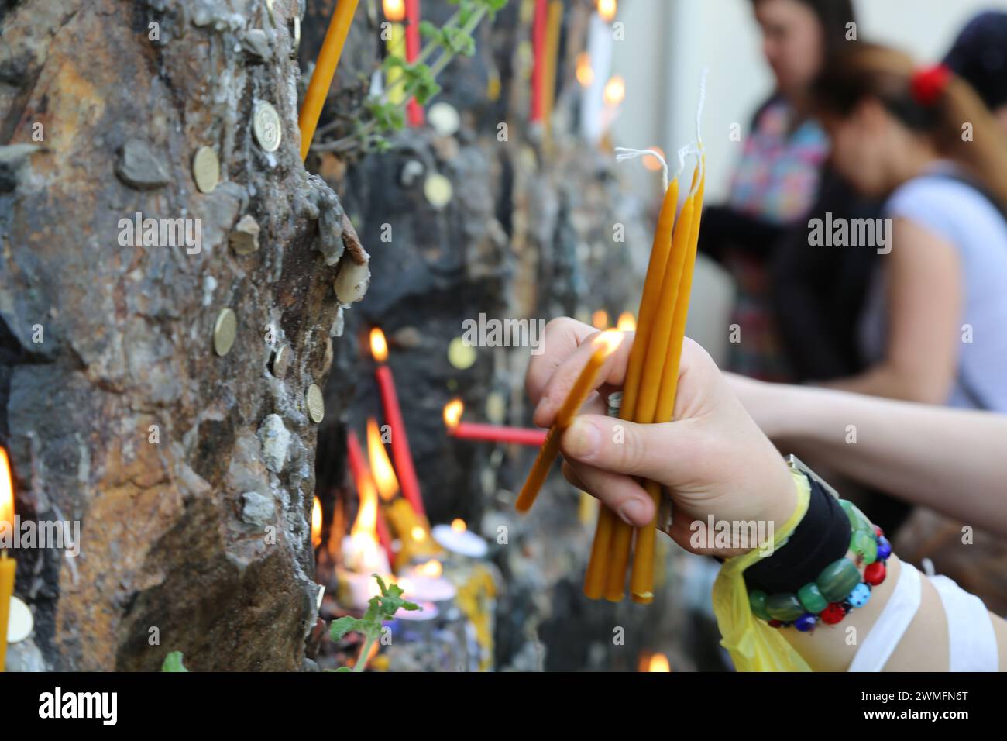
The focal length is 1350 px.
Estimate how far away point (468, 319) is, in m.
1.001
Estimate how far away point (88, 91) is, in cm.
53.1
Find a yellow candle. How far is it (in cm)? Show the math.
Position in the image: (665, 403)
Endpoints: (638, 600), (705, 174)
Apparent size = sqrt((705 - 638)^2 + (600 - 174)^2) = 431 px
Real size ≈ 17.7 cm
Distance from the camera = focal length * real size / apparent size = 1350 * 17.7 / 431 = 55.4 cm
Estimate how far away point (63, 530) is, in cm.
52.0
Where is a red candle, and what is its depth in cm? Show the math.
Position in the image: (395, 423)
Endpoints: (372, 329), (421, 516)
Apparent size = sqrt((421 - 372)^2 + (516 - 329)^2) = 193 px
Real size ≈ 13.1 cm
Distance from the camera = focal length * real size / apparent size = 1350 * 13.1 / 193 = 91.6 cm
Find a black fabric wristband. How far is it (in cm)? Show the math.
Position in the image: (805, 546)
Endpoints: (764, 591), (841, 507)
Apparent size = sqrt((841 - 764)^2 + (591 - 507)^2) = 114 px
Real size ≈ 4.9 cm
Distance from the camera = focal length * real size / apparent size = 1350 * 4.9 / 114 = 58.0 cm
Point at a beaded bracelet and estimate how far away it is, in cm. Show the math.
Position in the image: (831, 582)
Endpoints: (772, 626), (885, 539)
Apparent size = sqrt((885 - 772)^2 + (626 - 539)^2) = 143 px
Real size ≈ 6.3 cm
Distance from the camera = focal length * real size / apparent size = 1350 * 6.3 / 143 = 59.5 cm
